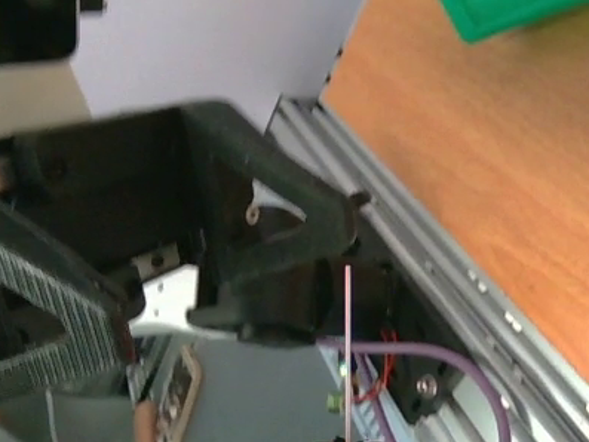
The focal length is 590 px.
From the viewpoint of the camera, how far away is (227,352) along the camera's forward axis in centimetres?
68.1

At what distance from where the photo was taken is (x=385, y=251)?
1.490 ft

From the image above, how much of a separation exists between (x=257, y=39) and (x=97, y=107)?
0.592 feet

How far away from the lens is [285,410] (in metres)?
0.546

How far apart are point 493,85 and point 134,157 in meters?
0.285

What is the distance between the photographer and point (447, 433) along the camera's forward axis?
1.205 feet

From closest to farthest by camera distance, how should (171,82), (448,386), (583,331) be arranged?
(583,331), (448,386), (171,82)

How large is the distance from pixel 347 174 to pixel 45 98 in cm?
36.4

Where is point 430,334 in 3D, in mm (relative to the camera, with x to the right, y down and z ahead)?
(93, 77, 386)

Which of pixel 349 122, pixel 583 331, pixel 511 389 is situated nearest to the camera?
pixel 583 331

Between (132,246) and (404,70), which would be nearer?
(132,246)

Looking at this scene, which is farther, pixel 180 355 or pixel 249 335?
pixel 180 355

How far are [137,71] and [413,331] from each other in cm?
39.7

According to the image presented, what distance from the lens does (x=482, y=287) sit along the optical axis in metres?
0.372

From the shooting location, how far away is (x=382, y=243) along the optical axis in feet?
1.514

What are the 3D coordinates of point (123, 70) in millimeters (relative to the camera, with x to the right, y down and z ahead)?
(-170, -150, 614)

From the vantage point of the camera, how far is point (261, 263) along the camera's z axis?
197 mm

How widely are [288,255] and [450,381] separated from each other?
227 mm

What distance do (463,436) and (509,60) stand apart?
25.0 centimetres

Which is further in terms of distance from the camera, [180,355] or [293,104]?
[180,355]

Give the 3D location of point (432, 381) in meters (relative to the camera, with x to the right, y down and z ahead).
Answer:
(0.092, 0.107, 0.377)

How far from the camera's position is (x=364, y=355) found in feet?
1.417

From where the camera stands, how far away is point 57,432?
35.58 inches
